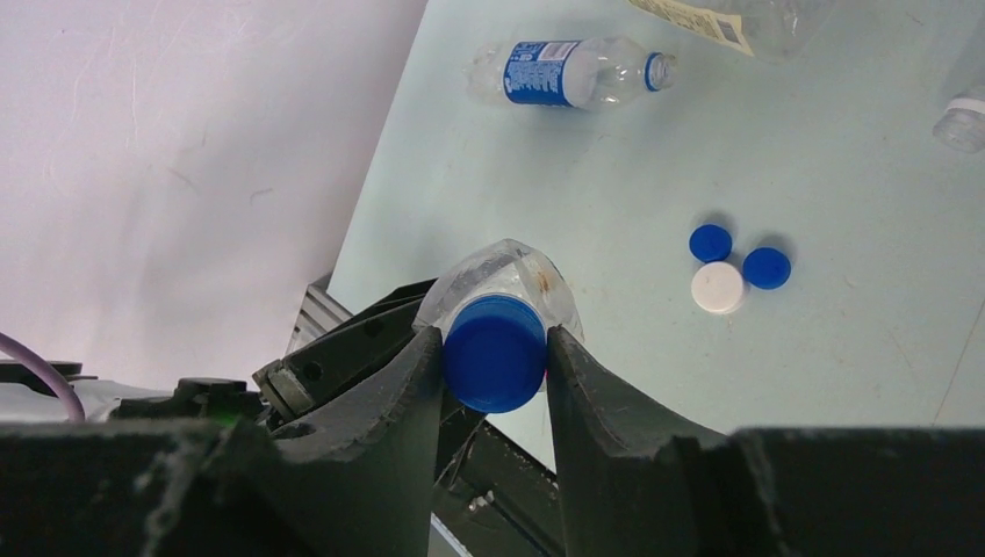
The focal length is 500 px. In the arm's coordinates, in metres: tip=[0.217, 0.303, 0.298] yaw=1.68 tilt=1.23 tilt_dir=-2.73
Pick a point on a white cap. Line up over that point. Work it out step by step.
White cap: at (719, 289)
Going straight down, the gripper lands at: (494, 339)
Error right in the picture ≈ -0.019 m (as if seen from straight overhead; perspective puts the point's pixel right of the landing spot)
Error up in the picture ≈ 0.061 m
Picture right, in the arm's axes = (cos(yaw), sin(yaw)) = (cos(1.68), sin(1.68)) = (-0.109, 0.994)
Picture up, in the arm's axes = (-sin(yaw), cos(yaw)) = (-0.994, -0.109)
Move = error right · picture right + error up · picture up = -0.019 · (-0.109, 0.994) + 0.061 · (-0.994, -0.109) = (-0.059, -0.026) m
Goal = tip + move = (0.217, 0.303) + (-0.059, -0.026) = (0.158, 0.277) m
Length of the move = √((-0.059)² + (-0.026)²) = 0.064 m
Lined up before the move (within 0.02 m)? 0.064 ≥ 0.02, so no
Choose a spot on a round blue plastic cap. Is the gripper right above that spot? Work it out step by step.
Round blue plastic cap: at (709, 243)
Going straight down, the gripper lands at: (494, 339)
Error right in the picture ≈ -0.023 m (as if seen from straight overhead; perspective puts the point's pixel right of the landing spot)
Error up in the picture ≈ 0.099 m
Picture right, in the arm's axes = (cos(yaw), sin(yaw)) = (cos(1.68), sin(1.68)) = (-0.109, 0.994)
Picture up, in the arm's axes = (-sin(yaw), cos(yaw)) = (-0.994, -0.109)
Move = error right · picture right + error up · picture up = -0.023 · (-0.109, 0.994) + 0.099 · (-0.994, -0.109) = (-0.096, -0.034) m
Goal = tip + move = (0.217, 0.303) + (-0.096, -0.034) = (0.121, 0.269) m
Length of the move = √((-0.096)² + (-0.034)²) = 0.102 m
Lined up (within 0.02 m)? 0.102 ≥ 0.02, so no
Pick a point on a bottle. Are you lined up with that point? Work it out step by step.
Bottle: at (589, 74)
Going straight down, the gripper lands at: (494, 339)
Error right in the picture ≈ -0.093 m (as if seen from straight overhead; perspective puts the point's pixel right of the landing spot)
Error up in the picture ≈ 0.261 m
Picture right, in the arm's axes = (cos(yaw), sin(yaw)) = (cos(1.68), sin(1.68)) = (-0.109, 0.994)
Picture up, in the arm's axes = (-sin(yaw), cos(yaw)) = (-0.994, -0.109)
Move = error right · picture right + error up · picture up = -0.093 · (-0.109, 0.994) + 0.261 · (-0.994, -0.109) = (-0.249, -0.121) m
Goal = tip + move = (0.217, 0.303) + (-0.249, -0.121) = (-0.032, 0.182) m
Length of the move = √((-0.249)² + (-0.121)²) = 0.277 m
Lined up (within 0.02 m)? 0.277 ≥ 0.02, so no
